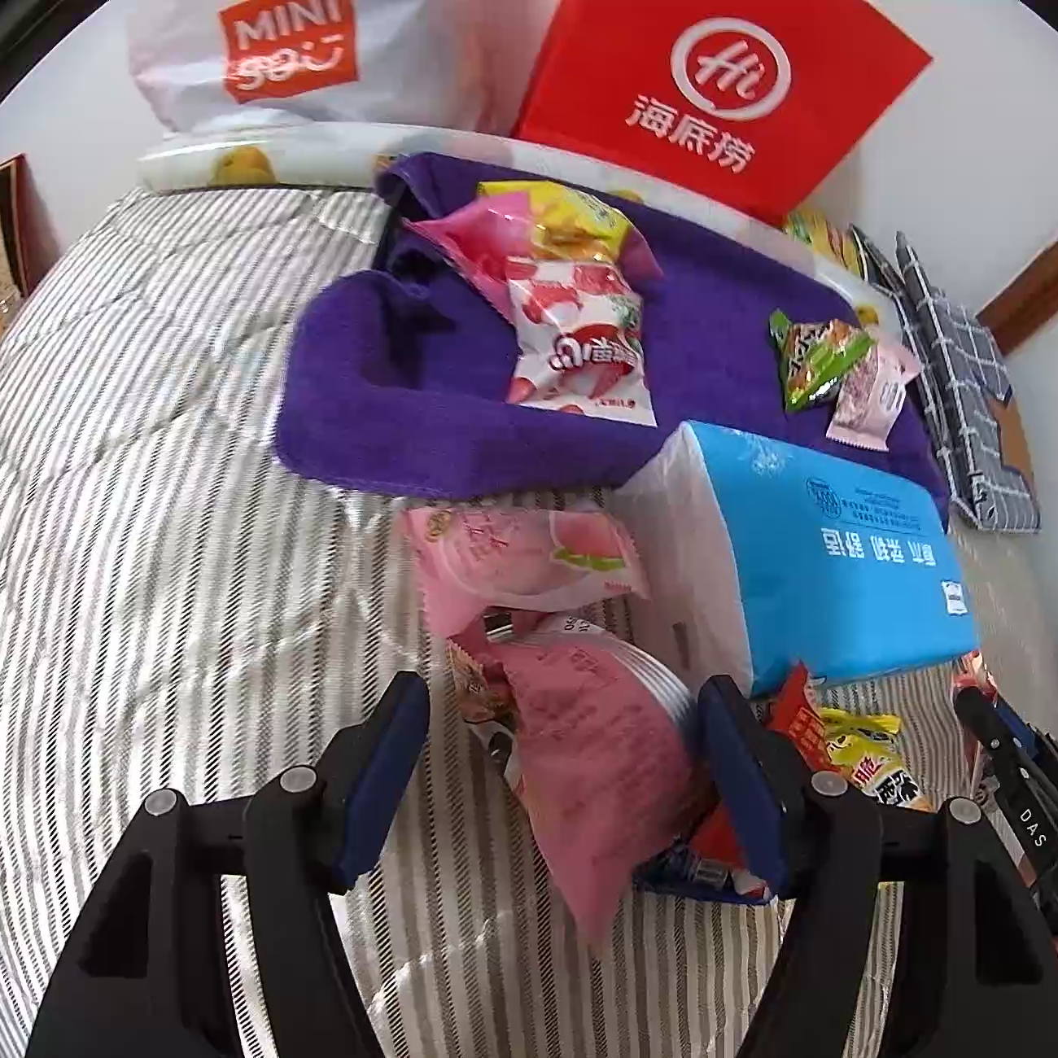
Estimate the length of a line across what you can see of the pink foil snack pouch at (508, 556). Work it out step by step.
True size ≈ 6.4 cm
Edges: (417, 575), (628, 533)
Size in the image = √((628 − 417)² + (575 − 533)²) = 215 px
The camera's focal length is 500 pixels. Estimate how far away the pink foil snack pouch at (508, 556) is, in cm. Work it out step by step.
Distance = focal length × true size ÷ size in the image = 500 × 6.4 ÷ 215 = 14.9 cm
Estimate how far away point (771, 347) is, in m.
0.291
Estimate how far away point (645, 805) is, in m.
0.100
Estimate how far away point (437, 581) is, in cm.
13.8
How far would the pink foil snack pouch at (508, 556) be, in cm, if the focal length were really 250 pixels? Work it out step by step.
Distance = focal length × true size ÷ size in the image = 250 × 6.4 ÷ 215 = 7.4 cm
